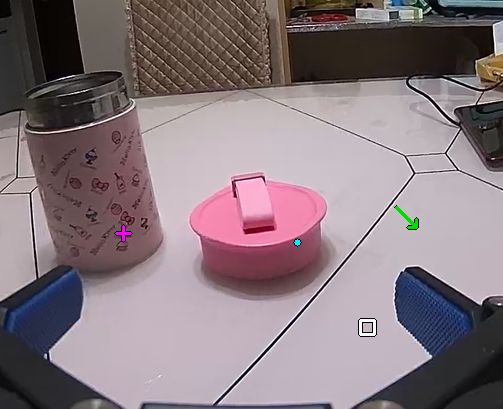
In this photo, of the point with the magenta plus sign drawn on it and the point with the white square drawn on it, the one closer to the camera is the point with the white square drawn on it.
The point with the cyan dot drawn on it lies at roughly 29 centimetres from the camera.
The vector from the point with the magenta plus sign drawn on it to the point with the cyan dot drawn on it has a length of 12 centimetres.
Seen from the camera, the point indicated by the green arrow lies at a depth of 34 centimetres.
